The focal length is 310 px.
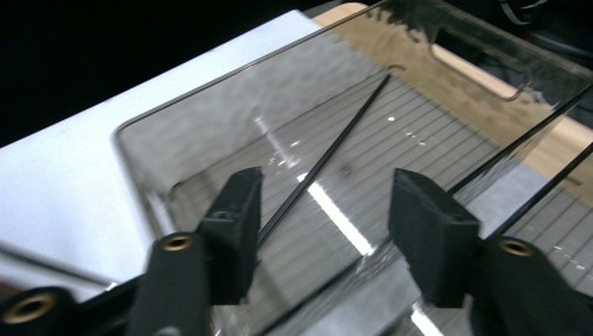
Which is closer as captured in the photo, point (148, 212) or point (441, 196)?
point (441, 196)

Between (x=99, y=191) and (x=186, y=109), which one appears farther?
(x=99, y=191)

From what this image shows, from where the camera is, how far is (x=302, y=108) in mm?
282

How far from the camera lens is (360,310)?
0.189m

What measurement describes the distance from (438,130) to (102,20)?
36.4 centimetres

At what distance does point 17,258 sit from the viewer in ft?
0.756

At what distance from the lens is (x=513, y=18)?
1154mm

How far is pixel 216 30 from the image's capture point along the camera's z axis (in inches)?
15.51

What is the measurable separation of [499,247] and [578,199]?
0.217 metres

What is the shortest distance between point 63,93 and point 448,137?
0.407 m

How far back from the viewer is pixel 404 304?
18.8cm

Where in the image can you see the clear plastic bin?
(211, 156)

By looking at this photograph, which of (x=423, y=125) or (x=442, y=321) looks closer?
(x=442, y=321)

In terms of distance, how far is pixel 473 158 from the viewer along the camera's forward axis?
241 millimetres

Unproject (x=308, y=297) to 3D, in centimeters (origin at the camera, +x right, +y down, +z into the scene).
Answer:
(0.5, 5.3, 12.5)

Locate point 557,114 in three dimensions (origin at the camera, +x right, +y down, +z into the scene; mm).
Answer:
(145, -30, 168)

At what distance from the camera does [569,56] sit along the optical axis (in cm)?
126.3

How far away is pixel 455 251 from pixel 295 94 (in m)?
0.215
